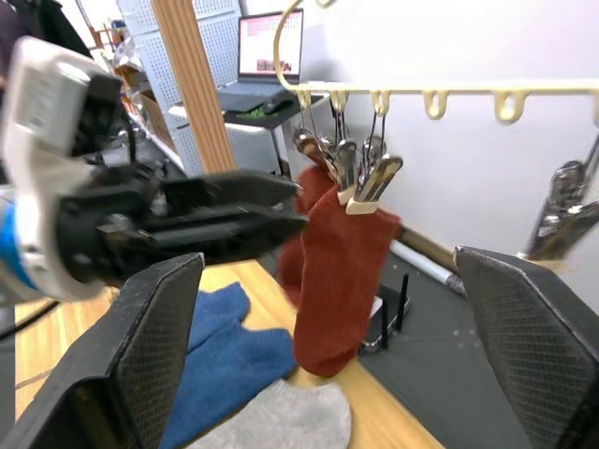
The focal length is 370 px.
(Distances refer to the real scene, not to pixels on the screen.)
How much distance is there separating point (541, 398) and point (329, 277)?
0.676 feet

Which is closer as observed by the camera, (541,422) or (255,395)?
(541,422)

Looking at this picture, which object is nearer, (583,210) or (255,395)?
(583,210)

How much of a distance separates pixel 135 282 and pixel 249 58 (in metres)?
1.498

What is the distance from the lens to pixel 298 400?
1.042 feet

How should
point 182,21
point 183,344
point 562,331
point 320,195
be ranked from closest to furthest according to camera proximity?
1. point 562,331
2. point 183,344
3. point 320,195
4. point 182,21

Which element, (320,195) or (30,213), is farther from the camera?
(320,195)

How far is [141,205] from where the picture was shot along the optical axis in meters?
0.165

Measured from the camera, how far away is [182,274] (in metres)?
0.089

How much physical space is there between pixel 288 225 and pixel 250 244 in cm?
1.9

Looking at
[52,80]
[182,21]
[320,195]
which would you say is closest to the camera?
[52,80]

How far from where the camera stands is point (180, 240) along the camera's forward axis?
0.516 feet

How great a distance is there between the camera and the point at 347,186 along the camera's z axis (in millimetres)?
231

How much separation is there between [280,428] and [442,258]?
44.49 inches

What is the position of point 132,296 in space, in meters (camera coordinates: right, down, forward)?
(-0.034, 0.015, 0.073)

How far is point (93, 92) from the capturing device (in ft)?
0.527

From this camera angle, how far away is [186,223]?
163 millimetres

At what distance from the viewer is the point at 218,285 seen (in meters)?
0.461

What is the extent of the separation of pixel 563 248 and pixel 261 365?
0.273m

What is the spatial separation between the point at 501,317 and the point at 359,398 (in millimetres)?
264

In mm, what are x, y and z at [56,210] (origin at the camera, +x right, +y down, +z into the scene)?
(-111, -5, 164)

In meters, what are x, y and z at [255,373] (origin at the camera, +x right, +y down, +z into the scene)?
(-0.042, 0.142, 0.342)

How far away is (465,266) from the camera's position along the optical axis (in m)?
0.102
